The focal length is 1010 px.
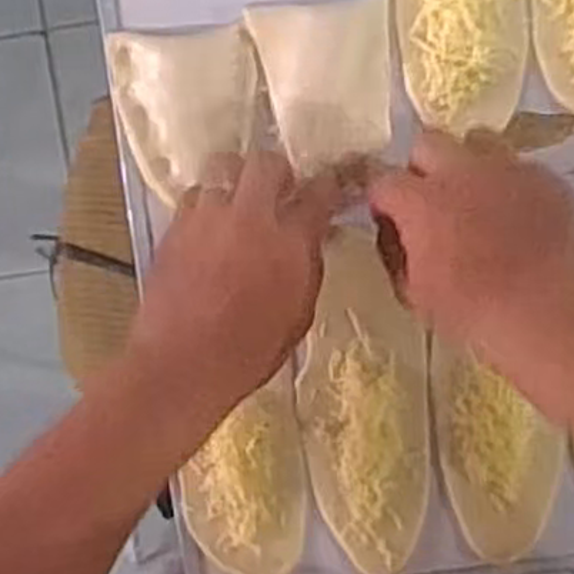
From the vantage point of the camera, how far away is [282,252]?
1.605 feet

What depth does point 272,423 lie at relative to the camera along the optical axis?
1.879ft

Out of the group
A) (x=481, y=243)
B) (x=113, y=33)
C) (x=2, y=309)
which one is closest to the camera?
(x=481, y=243)

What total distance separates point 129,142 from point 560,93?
0.238 meters

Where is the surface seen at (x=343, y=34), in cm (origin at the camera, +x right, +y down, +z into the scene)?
(3.0, -13.4, 55.6)

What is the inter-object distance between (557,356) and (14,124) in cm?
100.9

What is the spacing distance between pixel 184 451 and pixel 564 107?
28.3 centimetres

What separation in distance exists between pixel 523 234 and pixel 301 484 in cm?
20.2

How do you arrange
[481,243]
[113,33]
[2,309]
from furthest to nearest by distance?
1. [2,309]
2. [113,33]
3. [481,243]

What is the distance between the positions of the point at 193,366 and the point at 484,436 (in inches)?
7.37

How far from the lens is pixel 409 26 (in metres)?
0.564

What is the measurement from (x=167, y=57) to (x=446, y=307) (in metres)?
0.207

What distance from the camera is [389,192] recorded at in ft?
1.657

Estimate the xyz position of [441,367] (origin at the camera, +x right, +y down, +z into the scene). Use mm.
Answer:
(88, 46, 576)

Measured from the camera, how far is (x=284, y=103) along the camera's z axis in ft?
1.846

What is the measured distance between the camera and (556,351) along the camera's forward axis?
1.506 feet

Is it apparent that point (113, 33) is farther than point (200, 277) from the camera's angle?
Yes

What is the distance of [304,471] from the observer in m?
0.579

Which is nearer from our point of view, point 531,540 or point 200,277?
point 200,277

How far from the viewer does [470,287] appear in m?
0.477

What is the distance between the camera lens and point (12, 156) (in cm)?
132.6

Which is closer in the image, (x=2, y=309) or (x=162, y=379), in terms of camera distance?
(x=162, y=379)

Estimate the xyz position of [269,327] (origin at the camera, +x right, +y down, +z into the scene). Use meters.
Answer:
(-0.009, 0.020, 0.490)
